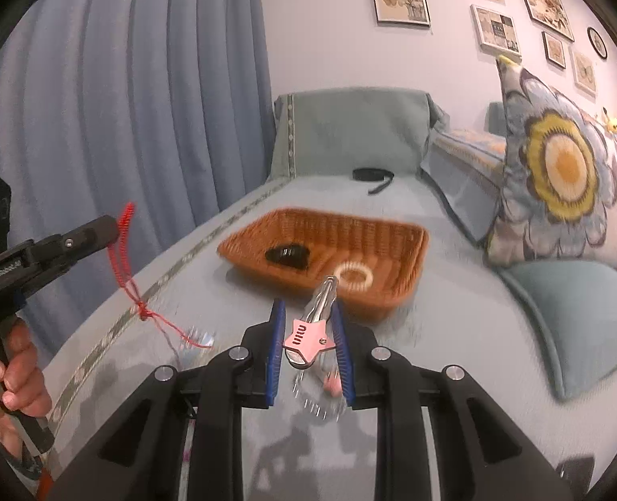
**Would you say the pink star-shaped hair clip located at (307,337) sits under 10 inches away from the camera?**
Yes

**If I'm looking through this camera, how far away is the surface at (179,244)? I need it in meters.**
Its depth is about 0.587 meters.

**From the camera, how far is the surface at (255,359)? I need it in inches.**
3.1 inches from the camera.

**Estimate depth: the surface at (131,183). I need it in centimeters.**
The camera is 49.6 centimeters from the surface at (131,183).

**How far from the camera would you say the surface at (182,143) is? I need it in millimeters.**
The depth is 704 millimeters.

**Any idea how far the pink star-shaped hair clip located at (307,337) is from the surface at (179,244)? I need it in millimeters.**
They're about 586 millimeters apart.

